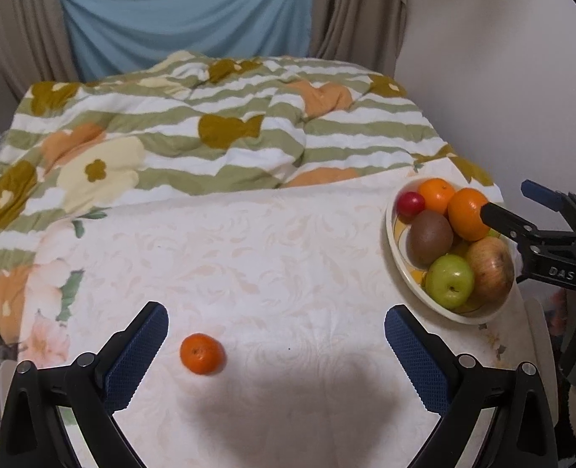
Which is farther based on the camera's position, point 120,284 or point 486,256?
point 120,284

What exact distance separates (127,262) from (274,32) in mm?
1385

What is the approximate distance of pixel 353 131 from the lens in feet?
2.328

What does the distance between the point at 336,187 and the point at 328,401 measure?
0.835 feet

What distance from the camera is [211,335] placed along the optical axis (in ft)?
0.707

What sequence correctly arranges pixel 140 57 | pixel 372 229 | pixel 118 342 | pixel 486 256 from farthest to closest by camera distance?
pixel 140 57 > pixel 372 229 > pixel 486 256 > pixel 118 342

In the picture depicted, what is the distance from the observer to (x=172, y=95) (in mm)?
739

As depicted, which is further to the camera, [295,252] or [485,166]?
[485,166]

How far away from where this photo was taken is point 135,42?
89.7cm

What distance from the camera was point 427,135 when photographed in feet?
2.326

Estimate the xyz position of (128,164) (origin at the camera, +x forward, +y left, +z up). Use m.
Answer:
(0.556, 0.405, 0.178)

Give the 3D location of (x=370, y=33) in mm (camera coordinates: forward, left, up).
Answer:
(995, -439, 1035)

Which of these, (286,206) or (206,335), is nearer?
(206,335)

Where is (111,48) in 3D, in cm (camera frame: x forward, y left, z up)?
(86.1, 92.6, 99.2)

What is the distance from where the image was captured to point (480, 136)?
0.694 metres

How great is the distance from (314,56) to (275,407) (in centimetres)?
147.6

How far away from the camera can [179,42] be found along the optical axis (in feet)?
3.242

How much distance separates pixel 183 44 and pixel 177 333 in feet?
4.639

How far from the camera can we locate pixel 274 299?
24.0 cm

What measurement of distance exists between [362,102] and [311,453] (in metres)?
0.921

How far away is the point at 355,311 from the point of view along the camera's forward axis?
23.8cm

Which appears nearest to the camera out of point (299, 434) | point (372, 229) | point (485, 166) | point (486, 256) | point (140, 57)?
point (299, 434)

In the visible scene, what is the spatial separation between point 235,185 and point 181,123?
304mm
